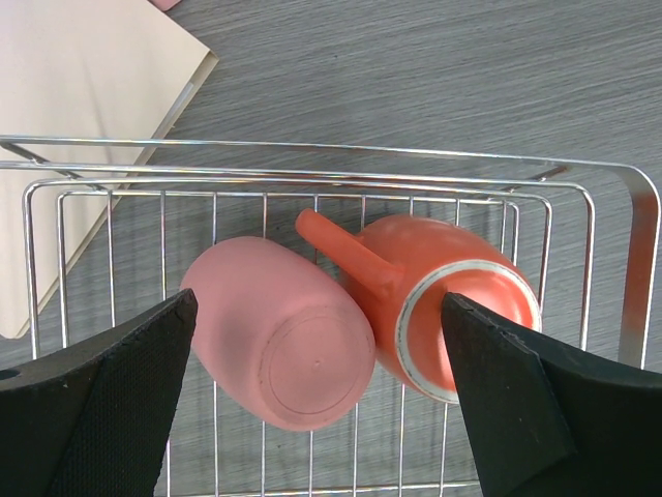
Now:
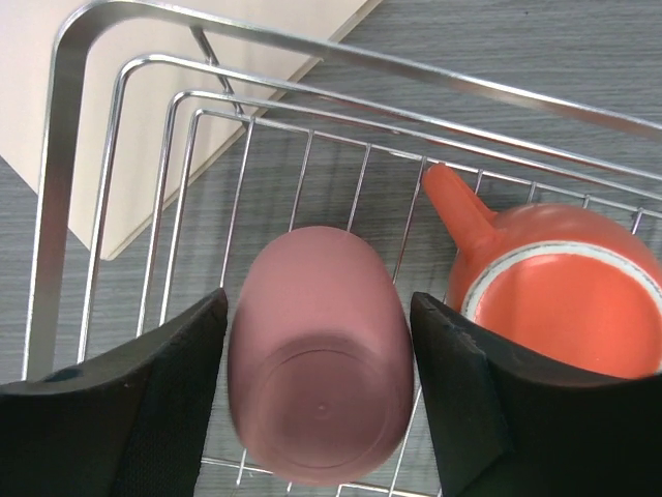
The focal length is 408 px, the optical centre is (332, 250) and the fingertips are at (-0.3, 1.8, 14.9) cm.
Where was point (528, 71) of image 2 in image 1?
[349, 102]
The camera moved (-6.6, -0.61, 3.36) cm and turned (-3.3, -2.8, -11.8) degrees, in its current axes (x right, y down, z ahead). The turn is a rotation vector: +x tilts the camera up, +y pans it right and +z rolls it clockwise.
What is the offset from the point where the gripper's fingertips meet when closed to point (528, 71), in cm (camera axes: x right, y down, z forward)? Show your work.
In image 1: (349, 102)
Lens distortion: small
Without the rotation = (349, 102) rotated by (3.3, 2.8, 11.8) degrees = (403, 83)
Shift in x = 403 - 528 = -125 px
Pixels from centre = 403 - 332 = 71 px
Depth = (focal length * move right - pixels from centre * move ahead) / shift = (408 * (-6.6) - 71 * 3.36) / (-125) = (-2692.8 - 238.56) / (-125) = -2931.36 / (-125) = 23.5 cm
Right of the camera: about 11.4 cm
Down from the camera: about -10.4 cm
From the fingertips = (right, down, depth) - fingertips = (11.4, -10.4, 23.5) - (-0.3, 1.8, 14.9) = (11.7, -12.2, 8.6) cm
Between the fingers? no
